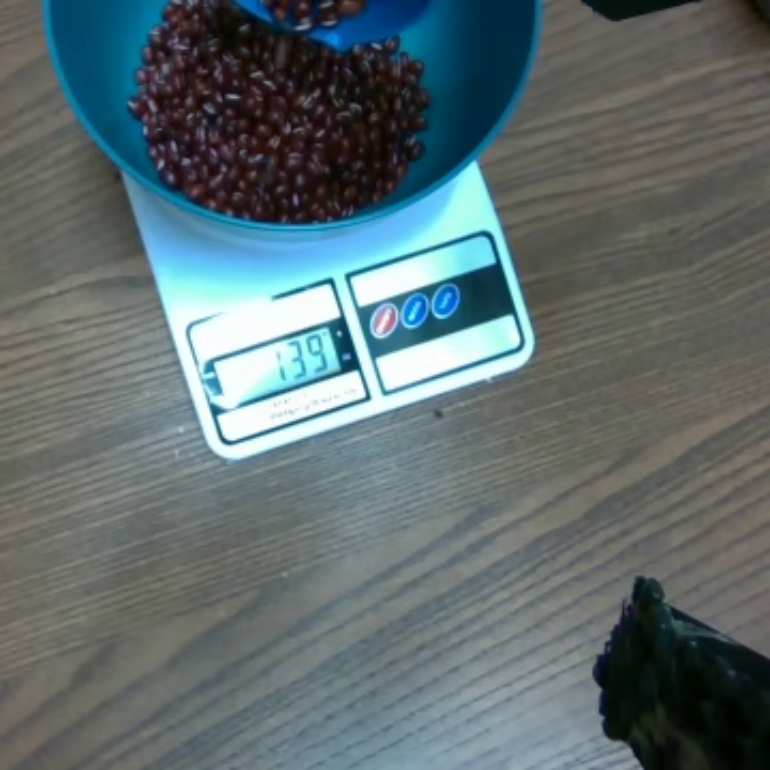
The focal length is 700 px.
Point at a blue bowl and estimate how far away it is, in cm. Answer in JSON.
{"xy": [473, 35], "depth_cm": 27.3}
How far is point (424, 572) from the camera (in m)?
0.31
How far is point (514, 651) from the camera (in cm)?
31.0
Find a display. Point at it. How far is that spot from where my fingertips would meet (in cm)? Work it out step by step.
Where the fingertips would meet: at (285, 634), depth ≈ 9.5 cm
Display: at (294, 362), depth ≈ 30.3 cm
Ahead = object depth − fingertip depth = 30.3 − 9.5 = 20.8 cm
Right of the fingertips ≈ 0.2 cm
Down from the fingertips ≈ -4.5 cm
Straight-line distance = √(ahead² + right² + down²) = √(20.8² + 0.2² + (-4.5)²) = 21.3 cm
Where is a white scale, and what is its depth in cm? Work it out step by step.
Pixel: (336, 324)
Opposite edges: (170, 322), (497, 221)
Size in the image = √((497 − 170)² + (322 − 221)²) = 342 px
Real size ≈ 15.1 cm
Depth = focal length × real size / size in the image = 700 × 15.1 / 342 = 30.9 cm
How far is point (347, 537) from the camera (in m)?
0.31
